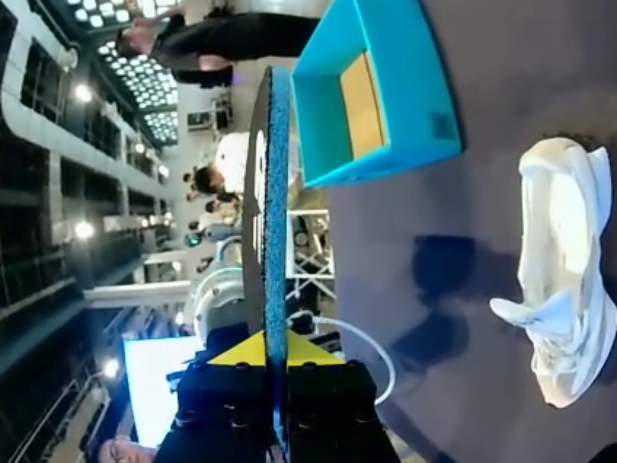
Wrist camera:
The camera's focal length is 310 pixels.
1. How far does the camera sit from the spot at column 485, row 224, in m?
0.40
2. please estimate depth for the spot at column 149, row 224
(Unit: m)
6.81
3. Give an estimate of the distance between the spot at column 125, row 112 and the spot at column 76, row 192. (Unit: m)
2.50
4. Along the viewing direction, how far away is the spot at column 51, row 319, in m?
4.13
5. Distance from camera to the spot at column 528, row 115: does it exceed 0.52 m?
no
6. Estimate depth: the spot at column 125, row 112. (Unit: m)
6.27
